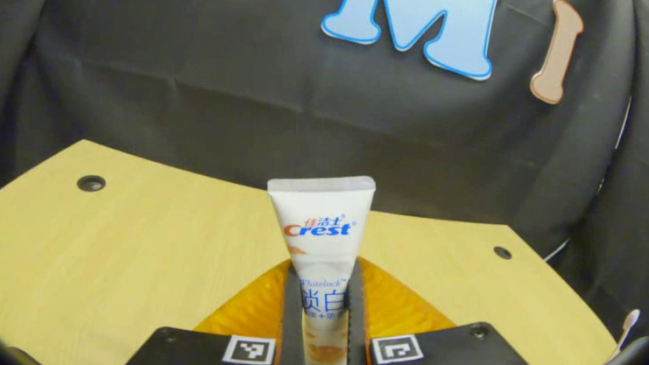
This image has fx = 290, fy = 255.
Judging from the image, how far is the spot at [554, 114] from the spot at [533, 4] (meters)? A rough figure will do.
About 0.34 meters
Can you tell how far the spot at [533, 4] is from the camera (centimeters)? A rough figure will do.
About 42 centimeters
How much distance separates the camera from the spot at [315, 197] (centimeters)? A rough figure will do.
About 9 centimeters
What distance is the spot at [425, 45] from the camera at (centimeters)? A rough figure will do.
About 48 centimeters
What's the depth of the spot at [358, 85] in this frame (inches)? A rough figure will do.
About 21 inches
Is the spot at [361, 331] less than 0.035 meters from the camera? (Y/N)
N
